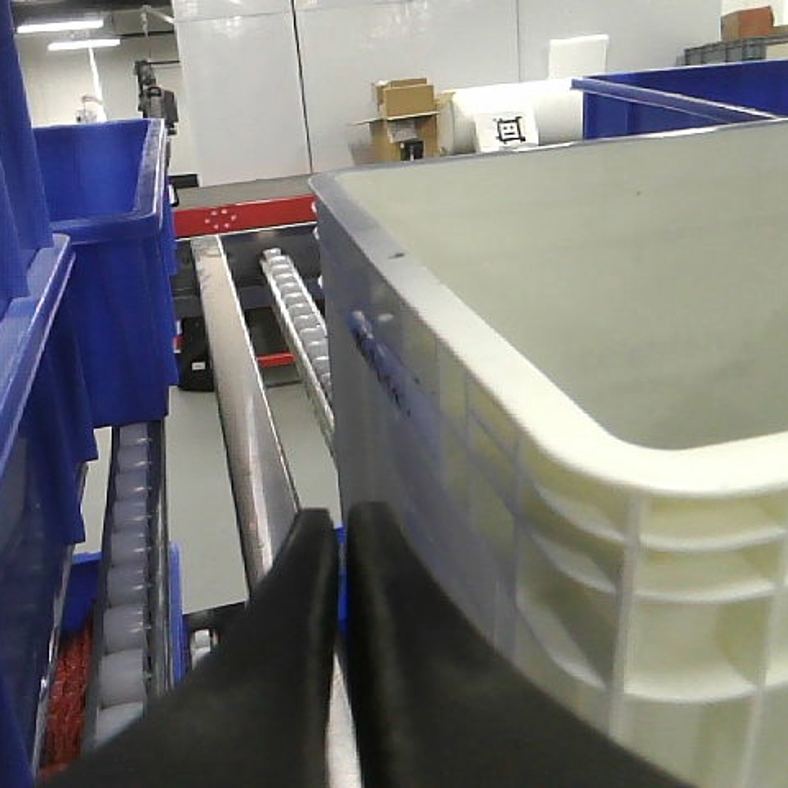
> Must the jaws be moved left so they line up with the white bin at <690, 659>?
No
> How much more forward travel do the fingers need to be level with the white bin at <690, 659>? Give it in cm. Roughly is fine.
2 cm
